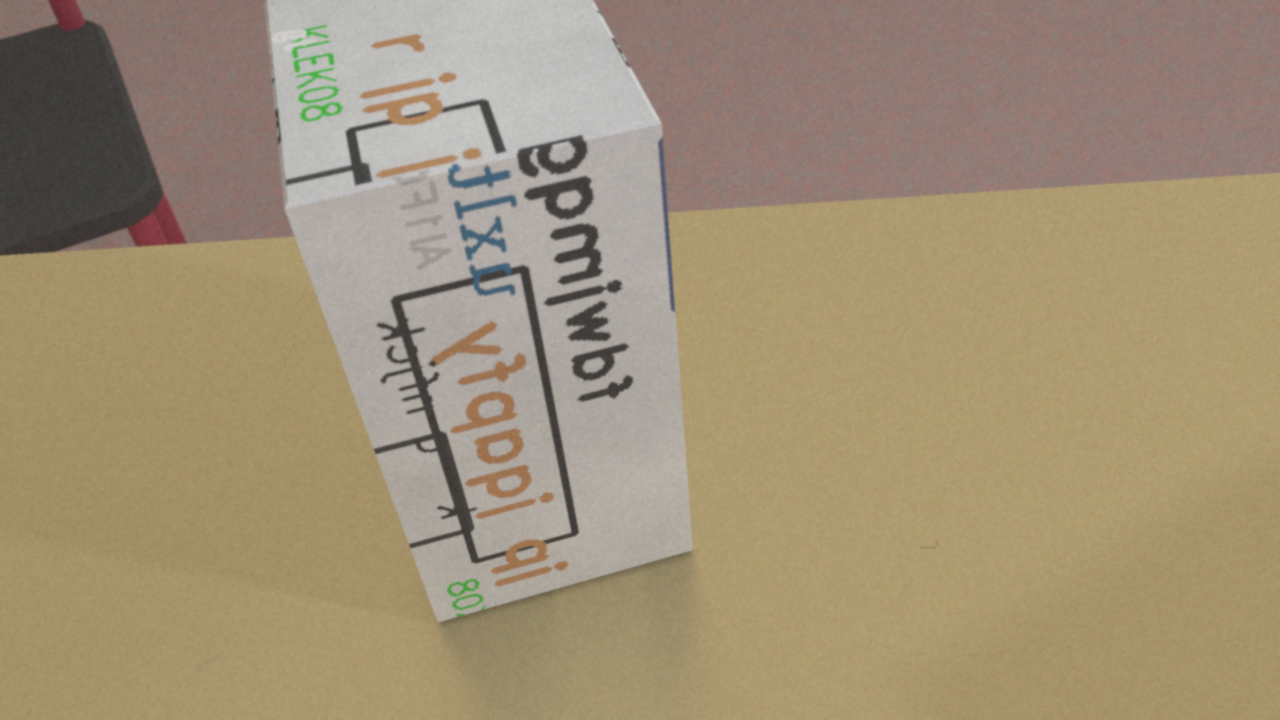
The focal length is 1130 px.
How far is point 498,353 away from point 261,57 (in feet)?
7.028

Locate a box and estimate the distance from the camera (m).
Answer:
[491,280], 0.204 m

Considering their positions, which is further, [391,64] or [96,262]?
[96,262]

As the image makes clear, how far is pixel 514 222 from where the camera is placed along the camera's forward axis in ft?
0.644

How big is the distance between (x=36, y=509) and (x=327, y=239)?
6.70 inches

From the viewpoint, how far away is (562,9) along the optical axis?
0.221 m

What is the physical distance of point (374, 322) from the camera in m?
0.203

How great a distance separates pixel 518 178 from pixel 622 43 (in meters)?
1.982

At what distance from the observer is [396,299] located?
0.200 metres

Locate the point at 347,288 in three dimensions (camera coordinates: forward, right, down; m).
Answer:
(0.196, -0.051, -0.012)

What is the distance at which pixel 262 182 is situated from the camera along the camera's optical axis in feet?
6.110

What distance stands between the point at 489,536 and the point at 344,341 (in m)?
0.067

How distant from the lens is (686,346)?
0.329 metres

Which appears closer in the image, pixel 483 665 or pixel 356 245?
pixel 356 245

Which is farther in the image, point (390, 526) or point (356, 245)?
point (390, 526)

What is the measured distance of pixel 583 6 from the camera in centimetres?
22.1

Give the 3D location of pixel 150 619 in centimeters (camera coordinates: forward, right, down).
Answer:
(27.6, -11.9, 6.3)

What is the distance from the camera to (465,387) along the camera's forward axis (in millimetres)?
219
